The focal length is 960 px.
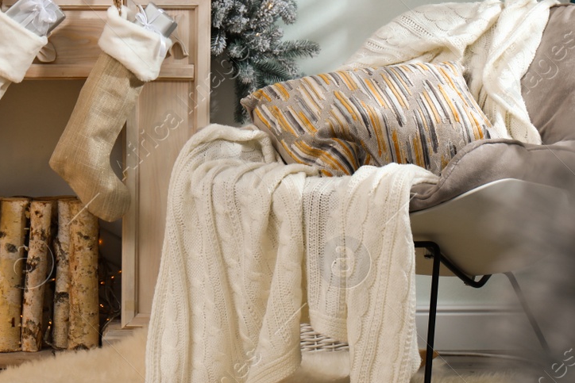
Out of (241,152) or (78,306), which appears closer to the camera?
(241,152)

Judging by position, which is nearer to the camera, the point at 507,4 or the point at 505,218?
the point at 505,218

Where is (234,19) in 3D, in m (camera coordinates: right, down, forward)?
(-0.14, -0.47, 2.60)

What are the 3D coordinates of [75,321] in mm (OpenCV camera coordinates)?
(-556, 342, 2508)

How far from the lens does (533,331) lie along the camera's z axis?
408 millimetres

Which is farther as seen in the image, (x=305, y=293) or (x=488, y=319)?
(x=488, y=319)

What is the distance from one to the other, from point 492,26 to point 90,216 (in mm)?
1118

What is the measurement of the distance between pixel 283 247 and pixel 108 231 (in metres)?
1.08

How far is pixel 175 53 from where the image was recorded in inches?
97.2

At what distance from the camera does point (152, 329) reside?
1886mm

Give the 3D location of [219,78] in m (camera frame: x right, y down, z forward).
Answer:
(-0.20, -0.33, 2.75)

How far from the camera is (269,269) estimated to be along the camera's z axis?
1.85 m

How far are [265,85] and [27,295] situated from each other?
2.87 ft

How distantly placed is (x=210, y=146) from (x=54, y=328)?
808 millimetres

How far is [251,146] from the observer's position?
215cm

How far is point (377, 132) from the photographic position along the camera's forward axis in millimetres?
2104

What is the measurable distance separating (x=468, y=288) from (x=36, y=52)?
1423 millimetres

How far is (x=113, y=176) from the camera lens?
2.40 m

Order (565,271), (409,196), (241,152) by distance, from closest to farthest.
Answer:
1. (565,271)
2. (409,196)
3. (241,152)

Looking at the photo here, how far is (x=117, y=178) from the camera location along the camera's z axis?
2.45 metres

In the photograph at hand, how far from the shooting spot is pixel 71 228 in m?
2.49

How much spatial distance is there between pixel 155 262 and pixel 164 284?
1.94ft

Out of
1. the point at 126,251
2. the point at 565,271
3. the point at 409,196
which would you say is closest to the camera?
the point at 565,271
